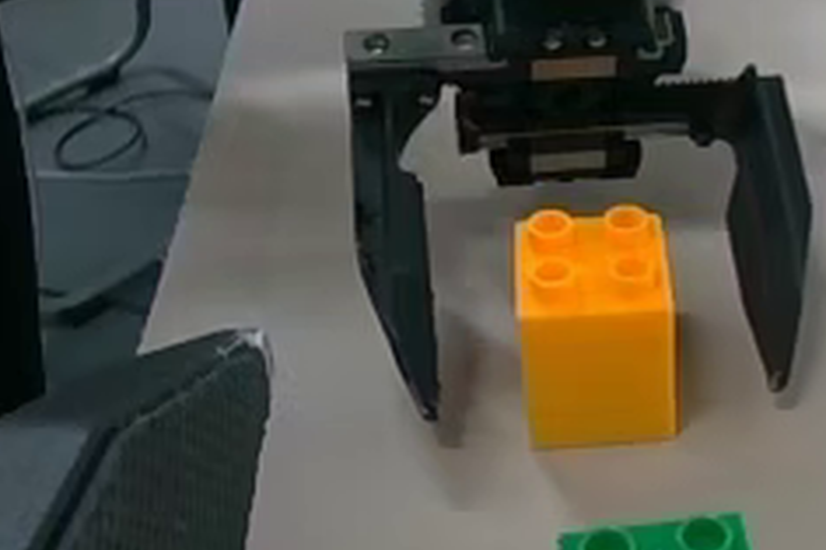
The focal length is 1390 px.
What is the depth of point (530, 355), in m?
0.26
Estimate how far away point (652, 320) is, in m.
0.26
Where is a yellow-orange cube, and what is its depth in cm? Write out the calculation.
Position in the image: (600, 334)
Edge pixels: (589, 219), (605, 442)
Size in pixels = √((605 − 589)² + (442 − 219)²) = 224 px
True size ≈ 4.5 cm
Distance = focal length × true size ÷ size in pixels = 1390 × 4.5 ÷ 224 = 27.9 cm
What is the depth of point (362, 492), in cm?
27.5
